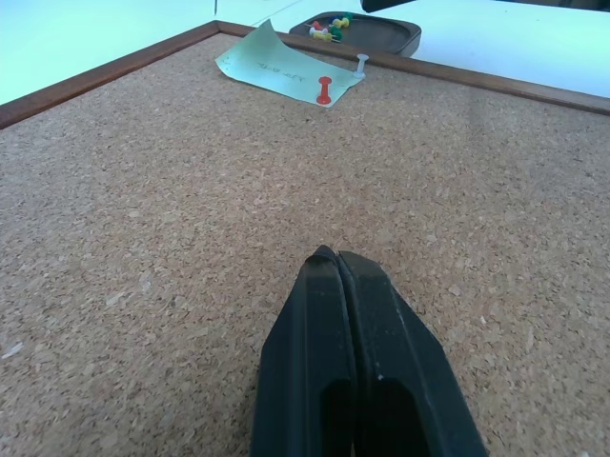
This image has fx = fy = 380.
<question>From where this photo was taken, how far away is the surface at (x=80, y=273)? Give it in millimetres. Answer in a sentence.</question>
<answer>The z-distance from the camera to the surface at (x=80, y=273) is 117 mm.</answer>
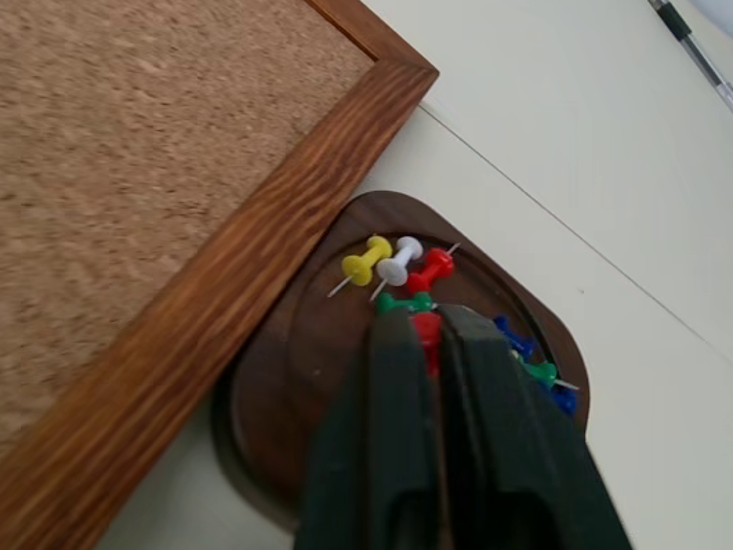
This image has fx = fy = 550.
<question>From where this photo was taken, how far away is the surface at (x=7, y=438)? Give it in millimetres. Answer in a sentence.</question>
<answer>The z-distance from the camera to the surface at (x=7, y=438) is 84 mm.</answer>
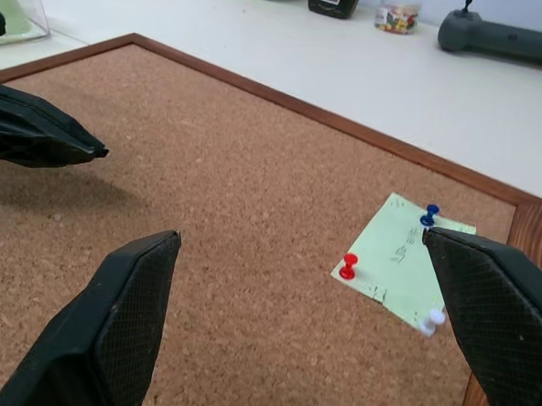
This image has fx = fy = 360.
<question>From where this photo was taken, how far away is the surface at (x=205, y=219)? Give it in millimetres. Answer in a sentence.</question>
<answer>The z-distance from the camera to the surface at (x=205, y=219) is 199 mm.</answer>
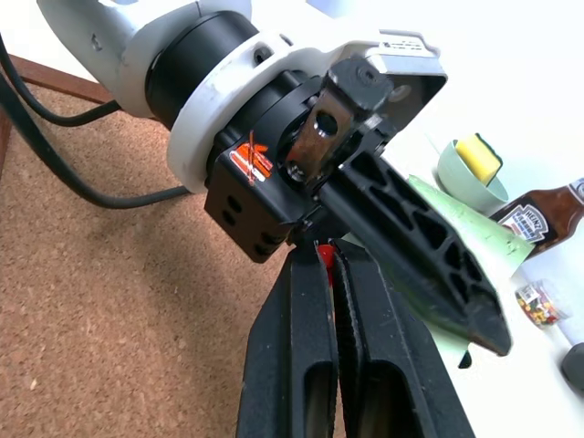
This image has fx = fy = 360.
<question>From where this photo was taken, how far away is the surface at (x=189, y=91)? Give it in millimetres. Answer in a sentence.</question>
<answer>The z-distance from the camera to the surface at (x=189, y=91) is 114 mm.</answer>
